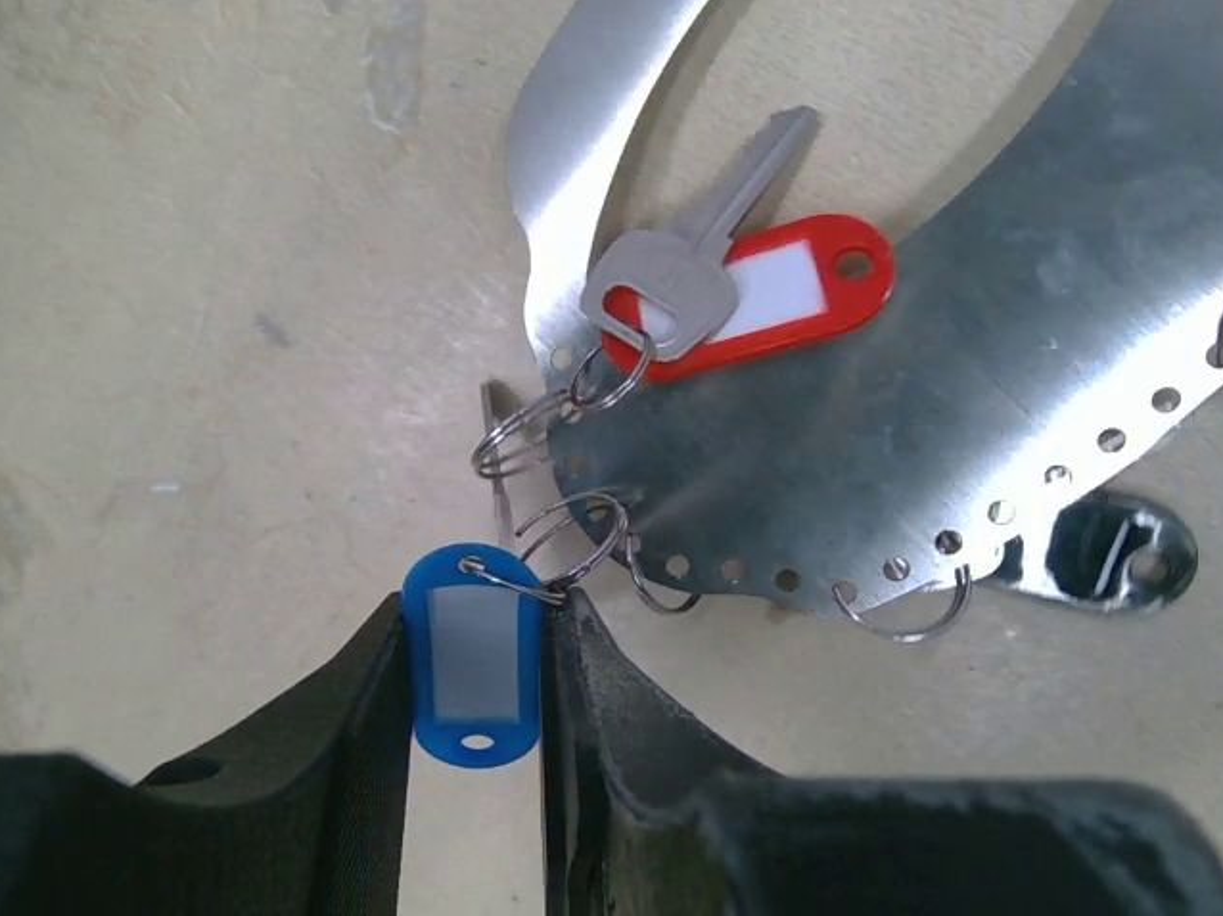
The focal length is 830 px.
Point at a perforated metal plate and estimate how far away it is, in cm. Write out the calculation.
Pixel: (827, 466)
Opposite edges: (931, 221), (1119, 468)
Span in pixels = √((1119 − 931)² + (468 − 221)²) = 310 px
Actual span ≈ 5.0 cm
Depth = focal length × actual span ÷ span in pixels = 830 × 5.0 ÷ 310 = 13.4 cm
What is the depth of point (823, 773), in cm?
16.9
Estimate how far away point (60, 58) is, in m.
0.19
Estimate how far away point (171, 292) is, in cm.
19.5
